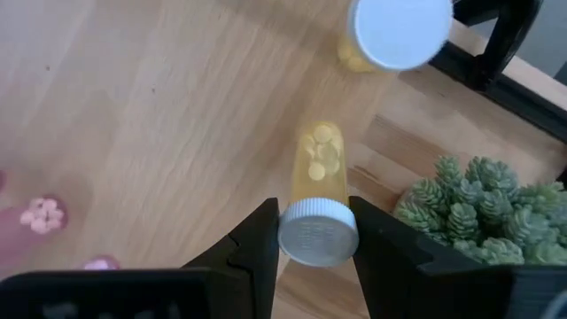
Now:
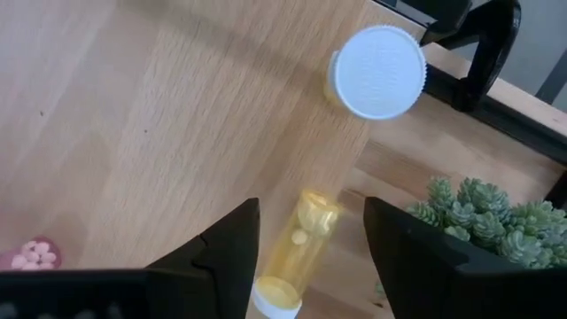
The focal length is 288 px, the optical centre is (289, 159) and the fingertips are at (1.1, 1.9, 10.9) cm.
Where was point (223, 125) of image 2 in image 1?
[233, 85]
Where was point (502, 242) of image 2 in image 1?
[509, 220]
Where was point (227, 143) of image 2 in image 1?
[235, 105]
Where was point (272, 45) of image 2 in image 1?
[285, 3]
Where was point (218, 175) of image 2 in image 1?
[226, 137]
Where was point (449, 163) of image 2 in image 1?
[458, 143]
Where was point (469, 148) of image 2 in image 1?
[479, 128]
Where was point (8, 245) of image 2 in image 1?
[16, 200]
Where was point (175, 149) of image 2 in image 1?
[183, 109]
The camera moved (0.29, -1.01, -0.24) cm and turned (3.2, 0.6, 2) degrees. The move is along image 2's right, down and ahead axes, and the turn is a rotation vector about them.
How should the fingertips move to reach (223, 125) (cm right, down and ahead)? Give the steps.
Same point in image 1: (233, 85)
Lens distortion: small
Without the rotation = (233, 85) rotated by (-3.2, -0.6, -2) degrees = (228, 104)
Shift in y = 104 − 125 = -21 px
Pixels from centre = 104 − 159 = -55 px
Depth = (focal length × move down − pixels from centre × move ahead) / shift = (288 × (-1.01) − (-55) × (-0.24)) / (-21) = (-290.88 − 13.2) / (-21) = -304.08 / (-21) = 14.5 cm
Right of the camera = (x − centre x) × depth / focal length = (223 − 289) × 14.5 / 288 = -3.3 cm
Down from the camera = (y − centre y) × depth / focal length = (125 − 159) × 14.5 / 288 = -1.7 cm
From the fingertips = (right, down, depth) − fingertips = (-3.3, -1.7, 14.5) − (1.1, 1.9, 10.9) = (-4.4, -3.6, 3.6) cm
Between the fingers? no
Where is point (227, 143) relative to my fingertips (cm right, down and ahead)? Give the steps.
Same point in image 1: (235, 105)
Lens distortion: small
Without the rotation = (235, 105) rotated by (-3.2, -0.6, -2) degrees = (231, 123)
Shift in y = 123 − 143 = -20 px
Pixels from centre = 123 − 159 = -36 px
Depth = (focal length × move down − pixels from centre × move ahead) / shift = (288 × (-1.01) − (-36) × (-0.24)) / (-20) = (-290.88 − 8.64) / (-20) = -299.52 / (-20) = 15.0 cm
Right of the camera = (x − centre x) × depth / focal length = (227 − 289) × 15.0 / 288 = -3.2 cm
Down from the camera = (y − centre y) × depth / focal length = (143 − 159) × 15.0 / 288 = -0.8 cm
From the fingertips = (right, down, depth) − fingertips = (-3.2, -0.8, 15.0) − (1.1, 1.9, 10.9) = (-4.3, -2.7, 4.1) cm
Between the fingers? no
